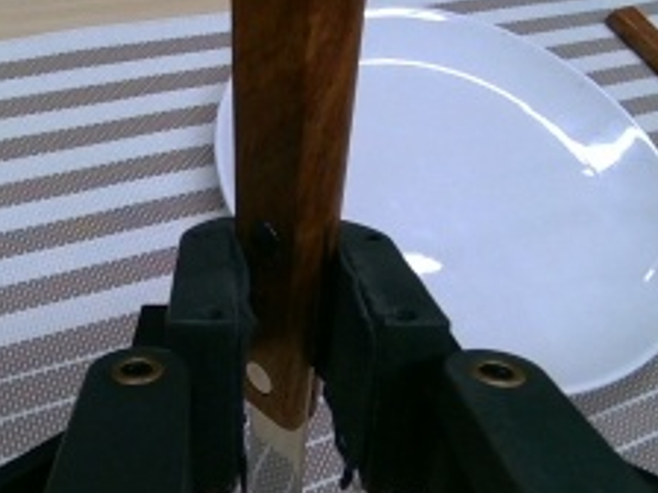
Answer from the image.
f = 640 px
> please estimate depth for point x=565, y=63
Approx. 12.8 in
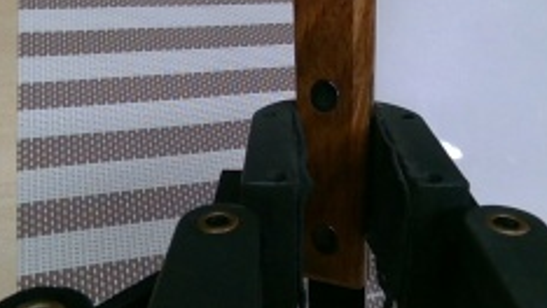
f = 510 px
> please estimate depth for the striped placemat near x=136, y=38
Approx. 7.7 in
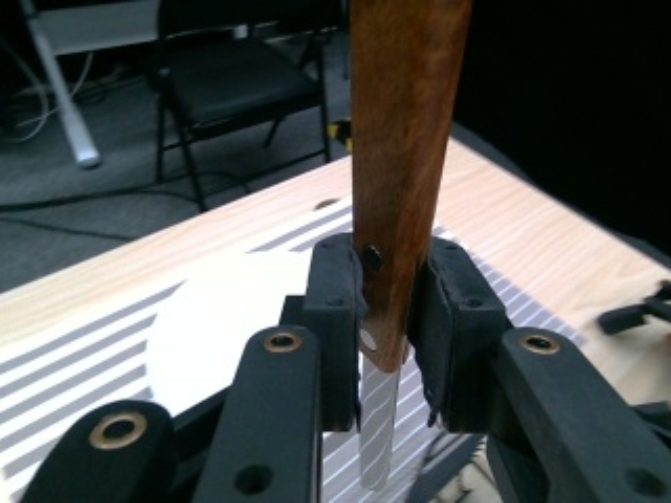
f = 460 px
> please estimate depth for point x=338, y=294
Approx. 3.1 in
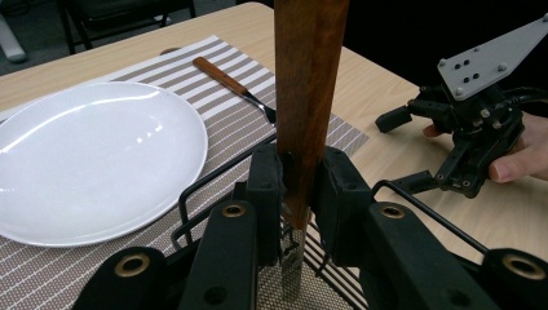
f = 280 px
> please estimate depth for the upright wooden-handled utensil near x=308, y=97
Approx. 2.9 in
